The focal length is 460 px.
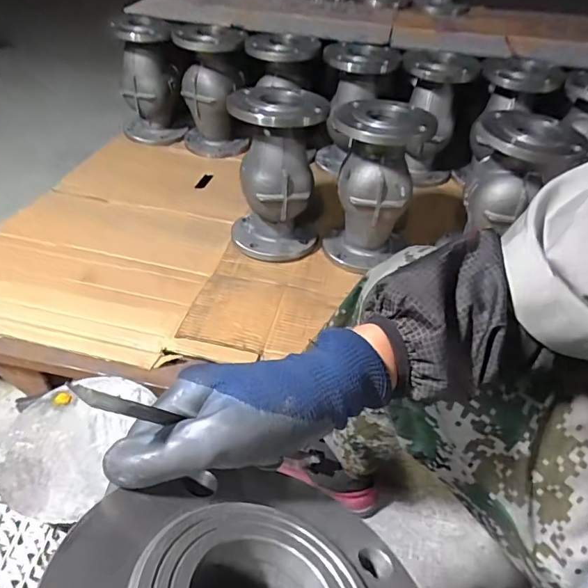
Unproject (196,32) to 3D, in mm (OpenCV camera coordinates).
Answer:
(-221, -595, 1052)

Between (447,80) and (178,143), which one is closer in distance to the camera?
(447,80)

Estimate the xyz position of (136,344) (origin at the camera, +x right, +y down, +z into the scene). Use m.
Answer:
(-0.249, 0.080, 0.726)

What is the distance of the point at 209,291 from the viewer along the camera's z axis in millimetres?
817

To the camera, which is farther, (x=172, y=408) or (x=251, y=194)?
(x=251, y=194)

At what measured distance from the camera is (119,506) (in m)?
0.224

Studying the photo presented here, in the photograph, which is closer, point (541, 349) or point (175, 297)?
point (541, 349)

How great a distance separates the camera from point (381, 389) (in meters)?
0.266

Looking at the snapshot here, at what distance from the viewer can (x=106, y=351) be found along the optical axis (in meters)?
0.714

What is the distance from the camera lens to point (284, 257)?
35.79 inches

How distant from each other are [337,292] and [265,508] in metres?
0.638

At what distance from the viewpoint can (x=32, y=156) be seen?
160.0 centimetres

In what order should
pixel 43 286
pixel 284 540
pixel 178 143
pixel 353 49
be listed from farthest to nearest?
pixel 178 143 → pixel 353 49 → pixel 43 286 → pixel 284 540

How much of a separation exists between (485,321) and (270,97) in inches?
25.41

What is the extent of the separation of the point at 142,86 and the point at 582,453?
1174 mm

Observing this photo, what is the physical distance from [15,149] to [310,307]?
1336mm

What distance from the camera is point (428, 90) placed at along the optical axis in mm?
1021

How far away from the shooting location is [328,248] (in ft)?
3.096

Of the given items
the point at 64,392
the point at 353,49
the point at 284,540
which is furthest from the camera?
the point at 353,49

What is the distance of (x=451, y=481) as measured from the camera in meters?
0.427

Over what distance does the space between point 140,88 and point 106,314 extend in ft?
2.179

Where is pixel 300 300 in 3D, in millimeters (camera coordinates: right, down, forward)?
(12, 13, 833)

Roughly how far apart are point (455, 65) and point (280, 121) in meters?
0.528
